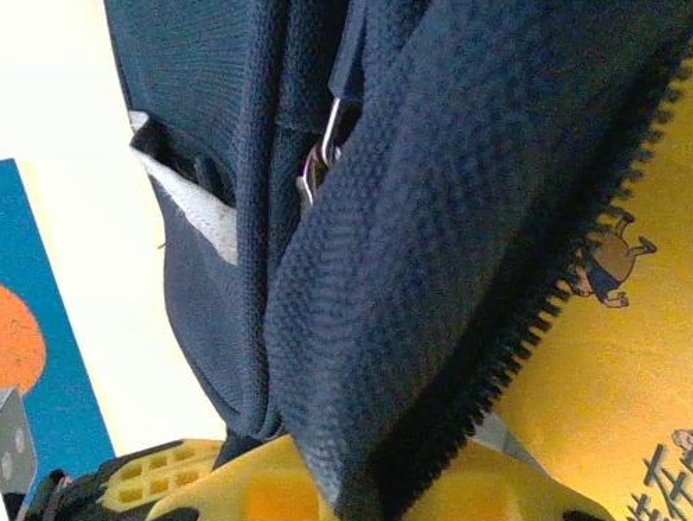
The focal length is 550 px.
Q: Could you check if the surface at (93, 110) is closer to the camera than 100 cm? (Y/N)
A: Y.
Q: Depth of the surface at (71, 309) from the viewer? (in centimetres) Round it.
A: 65 cm.
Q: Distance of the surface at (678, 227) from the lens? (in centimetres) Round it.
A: 10 cm.
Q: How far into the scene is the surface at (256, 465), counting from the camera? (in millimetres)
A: 74 mm.
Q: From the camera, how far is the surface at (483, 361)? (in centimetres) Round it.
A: 6 cm.
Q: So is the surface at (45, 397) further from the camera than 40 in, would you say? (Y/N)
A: N.
